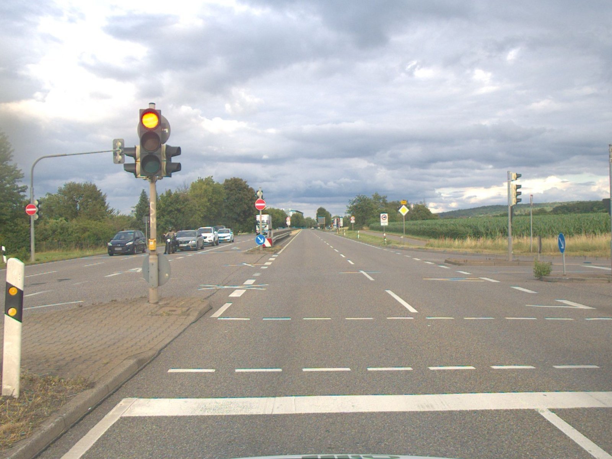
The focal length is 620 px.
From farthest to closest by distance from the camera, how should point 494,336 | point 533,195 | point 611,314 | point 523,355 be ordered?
point 533,195, point 611,314, point 494,336, point 523,355

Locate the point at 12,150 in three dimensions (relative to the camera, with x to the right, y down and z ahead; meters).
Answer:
(-18.91, -4.87, 40.07)

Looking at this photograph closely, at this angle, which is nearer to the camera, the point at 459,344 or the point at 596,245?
the point at 459,344

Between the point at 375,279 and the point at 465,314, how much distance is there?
7.60m

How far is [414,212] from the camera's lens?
46.3m

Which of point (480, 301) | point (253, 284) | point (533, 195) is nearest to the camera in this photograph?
point (480, 301)

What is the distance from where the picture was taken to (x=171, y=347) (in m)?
7.86

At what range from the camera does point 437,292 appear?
14.7 m

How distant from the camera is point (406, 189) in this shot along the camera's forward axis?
46643 millimetres

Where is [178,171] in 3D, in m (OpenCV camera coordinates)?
(-2.33, -1.01, 11.35)

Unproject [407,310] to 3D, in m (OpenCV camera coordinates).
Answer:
(1.88, 1.42, 11.41)

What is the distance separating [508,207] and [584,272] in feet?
18.0

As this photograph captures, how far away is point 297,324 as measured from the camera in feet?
32.6

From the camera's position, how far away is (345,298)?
1332 cm

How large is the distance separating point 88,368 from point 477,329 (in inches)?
221

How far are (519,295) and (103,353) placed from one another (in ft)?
33.5

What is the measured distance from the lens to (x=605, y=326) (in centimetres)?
972

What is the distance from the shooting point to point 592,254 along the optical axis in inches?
1241

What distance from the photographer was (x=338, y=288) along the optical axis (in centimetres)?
1554

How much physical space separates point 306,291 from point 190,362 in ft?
26.2

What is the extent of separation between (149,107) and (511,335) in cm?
725

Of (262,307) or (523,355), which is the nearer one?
(523,355)

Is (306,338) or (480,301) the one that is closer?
(306,338)
